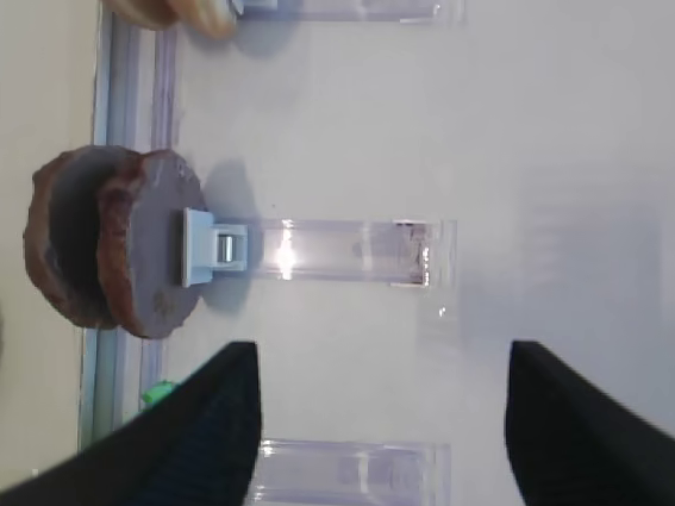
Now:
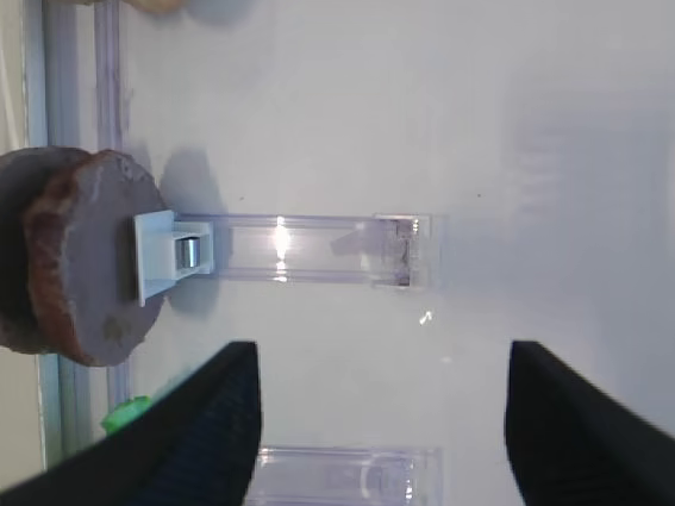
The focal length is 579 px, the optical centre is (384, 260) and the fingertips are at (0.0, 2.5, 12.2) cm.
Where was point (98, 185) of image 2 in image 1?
[159, 174]
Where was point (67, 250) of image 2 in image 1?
[132, 223]
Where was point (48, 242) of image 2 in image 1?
[119, 212]
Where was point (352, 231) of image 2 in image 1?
[373, 234]
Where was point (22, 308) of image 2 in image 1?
[84, 280]
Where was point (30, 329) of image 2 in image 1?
[88, 300]
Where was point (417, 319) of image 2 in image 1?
[428, 318]
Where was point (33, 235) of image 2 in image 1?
[107, 207]
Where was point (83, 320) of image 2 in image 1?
[139, 289]
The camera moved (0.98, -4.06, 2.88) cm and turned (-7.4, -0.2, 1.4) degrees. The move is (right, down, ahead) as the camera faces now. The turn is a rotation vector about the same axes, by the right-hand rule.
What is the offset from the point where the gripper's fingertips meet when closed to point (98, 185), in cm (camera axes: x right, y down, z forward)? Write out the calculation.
Same point in image 1: (159, 174)
Lens distortion: small
Without the rotation = (159, 174) rotated by (7.4, 0.2, -1.4) degrees = (152, 102)
Shift in y = 102 - 185 = -83 px
Pixels from centre = 102 - 260 = -158 px
Depth = (focal length * move down - pixels from centre * move ahead) / shift = (579 * (-4.06) - (-158) * 2.88) / (-83) = (-2350.74 - (-455.04)) / (-83) = -1895.7 / (-83) = 22.8 cm
Right of the camera = (x - centre x) * depth / focal length = (98 - 384) * 22.8 / 579 = -11.3 cm
Down from the camera = (y - centre y) * depth / focal length = (185 - 260) * 22.8 / 579 = -3.0 cm
From the fingertips = (right, down, depth) - fingertips = (-11.3, -3.0, 22.8) - (0.0, 2.5, 12.2) = (-11.3, -5.5, 10.6) cm
Is that point where the fingertips would close? no
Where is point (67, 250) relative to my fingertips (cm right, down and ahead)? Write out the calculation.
Same point in image 1: (132, 223)
Lens distortion: small
Without the rotation = (132, 223) rotated by (7.4, 0.2, -1.4) degrees = (129, 153)
Shift in y = 153 - 250 = -97 px
Pixels from centre = 153 - 260 = -107 px
Depth = (focal length * move down - pixels from centre * move ahead) / shift = (579 * (-4.06) - (-107) * 2.88) / (-97) = (-2350.74 - (-308.16)) / (-97) = -2042.58 / (-97) = 21.1 cm
Right of the camera = (x - centre x) * depth / focal length = (67 - 384) * 21.1 / 579 = -11.6 cm
Down from the camera = (y - centre y) * depth / focal length = (250 - 260) * 21.1 / 579 = -0.4 cm
From the fingertips = (right, down, depth) - fingertips = (-11.6, -0.4, 21.1) - (0.0, 2.5, 12.2) = (-11.6, -2.9, 8.9) cm
Is that point where the fingertips would close? no
